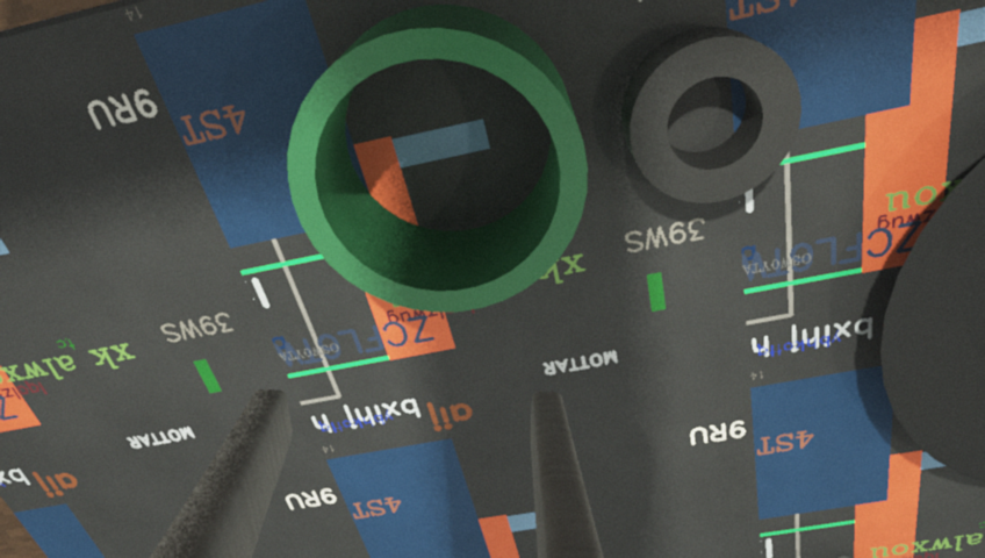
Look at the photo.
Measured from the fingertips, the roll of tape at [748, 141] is 17.6 cm away.
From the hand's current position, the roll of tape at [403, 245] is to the left.
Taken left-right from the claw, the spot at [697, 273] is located 9.8 cm to the right.
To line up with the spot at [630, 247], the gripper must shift right.
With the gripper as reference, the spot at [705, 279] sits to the right.
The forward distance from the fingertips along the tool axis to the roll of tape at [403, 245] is 13.6 cm.
